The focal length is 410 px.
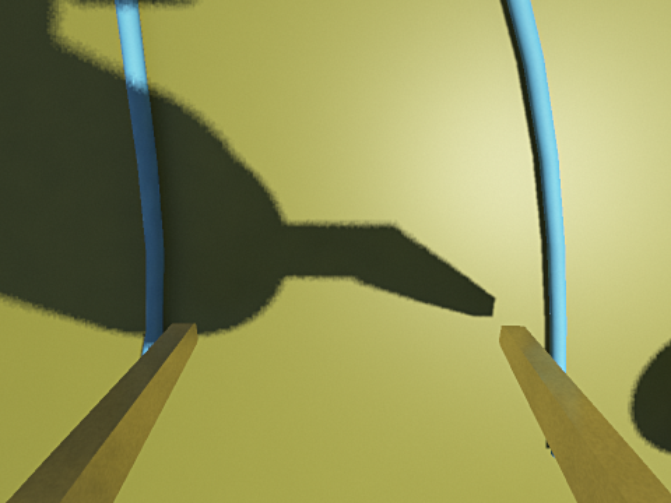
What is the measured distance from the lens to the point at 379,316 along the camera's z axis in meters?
0.134

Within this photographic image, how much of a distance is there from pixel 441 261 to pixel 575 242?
0.041m

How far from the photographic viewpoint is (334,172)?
11.6cm

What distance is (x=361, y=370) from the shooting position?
0.143 meters

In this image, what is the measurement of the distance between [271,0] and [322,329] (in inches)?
3.75

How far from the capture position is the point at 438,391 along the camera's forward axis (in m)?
0.146

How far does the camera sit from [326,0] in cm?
9.9

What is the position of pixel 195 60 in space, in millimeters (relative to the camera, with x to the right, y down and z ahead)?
(-35, -49, 106)

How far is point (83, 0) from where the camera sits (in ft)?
0.336

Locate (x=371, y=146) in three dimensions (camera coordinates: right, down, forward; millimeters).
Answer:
(10, -29, 112)

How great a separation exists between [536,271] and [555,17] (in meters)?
0.071

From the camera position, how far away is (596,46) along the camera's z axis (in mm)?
99

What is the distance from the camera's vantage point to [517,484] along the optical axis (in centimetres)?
16.3

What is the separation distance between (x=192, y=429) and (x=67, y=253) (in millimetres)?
78

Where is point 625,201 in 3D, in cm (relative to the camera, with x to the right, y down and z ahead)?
(8.6, -1.5, 11.5)

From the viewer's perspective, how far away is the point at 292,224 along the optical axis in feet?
0.402
